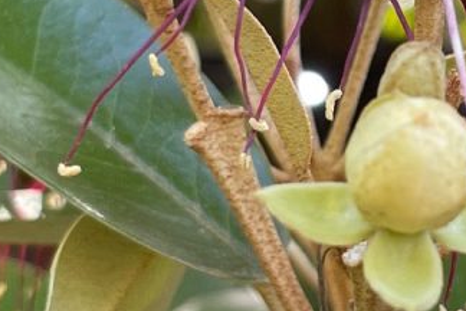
Which is the far one, the thin stem @ (x=261, y=236) or the pale green fruit @ (x=410, y=163)?
[a] the thin stem
[b] the pale green fruit
a
Of pixel (x=213, y=121) and pixel (x=104, y=79), which sits deeper in the scene?
[a] pixel (x=104, y=79)
[b] pixel (x=213, y=121)
a
From the camera, how far is pixel (x=120, y=281)?
[a] 159 mm
[b] 93 mm
[c] 271 mm
a
